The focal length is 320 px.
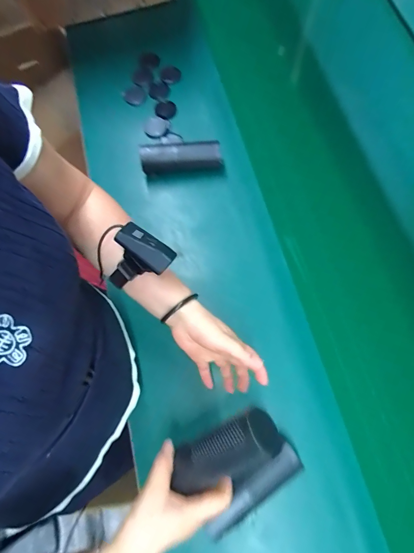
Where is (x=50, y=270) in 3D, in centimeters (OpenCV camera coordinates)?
(-12.1, -0.4, 24.5)

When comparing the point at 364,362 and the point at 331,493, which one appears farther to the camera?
the point at 364,362

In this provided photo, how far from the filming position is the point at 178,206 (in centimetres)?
66.7

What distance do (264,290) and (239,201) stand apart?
191 mm

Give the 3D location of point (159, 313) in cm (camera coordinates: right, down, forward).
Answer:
(-6.3, 4.9, 41.8)

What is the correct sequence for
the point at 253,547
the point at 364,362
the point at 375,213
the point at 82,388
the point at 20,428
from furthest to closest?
the point at 375,213 → the point at 364,362 → the point at 253,547 → the point at 82,388 → the point at 20,428

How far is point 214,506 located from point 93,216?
0.363 meters

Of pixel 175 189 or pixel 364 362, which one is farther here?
pixel 175 189

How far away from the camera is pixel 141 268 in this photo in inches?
15.03

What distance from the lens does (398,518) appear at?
49.7 cm

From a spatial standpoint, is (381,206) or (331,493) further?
(381,206)

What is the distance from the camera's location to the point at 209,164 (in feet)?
2.156

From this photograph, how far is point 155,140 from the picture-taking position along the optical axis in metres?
0.709

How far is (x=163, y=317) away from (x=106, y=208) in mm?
158

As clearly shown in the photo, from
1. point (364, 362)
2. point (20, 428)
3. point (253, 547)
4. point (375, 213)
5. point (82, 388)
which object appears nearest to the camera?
point (20, 428)

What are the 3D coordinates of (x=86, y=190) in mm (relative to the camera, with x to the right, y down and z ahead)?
(-150, -107, 395)

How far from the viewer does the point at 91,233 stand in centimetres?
39.6

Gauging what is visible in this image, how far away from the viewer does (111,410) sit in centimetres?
47.4

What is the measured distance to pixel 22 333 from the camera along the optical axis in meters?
0.227

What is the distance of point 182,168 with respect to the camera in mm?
676

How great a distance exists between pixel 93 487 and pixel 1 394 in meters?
0.440

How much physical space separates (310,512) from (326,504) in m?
0.028

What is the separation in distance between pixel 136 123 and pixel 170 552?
0.829 m
